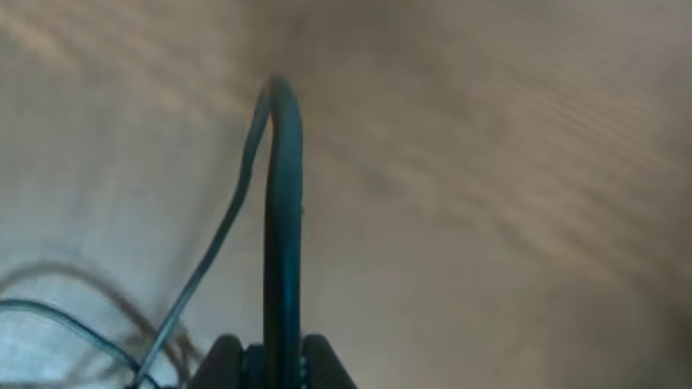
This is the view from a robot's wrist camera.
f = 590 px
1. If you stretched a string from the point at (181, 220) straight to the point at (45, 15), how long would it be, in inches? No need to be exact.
5
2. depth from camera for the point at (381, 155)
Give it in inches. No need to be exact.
13
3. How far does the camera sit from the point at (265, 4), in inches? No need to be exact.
12
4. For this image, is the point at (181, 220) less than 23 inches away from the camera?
yep
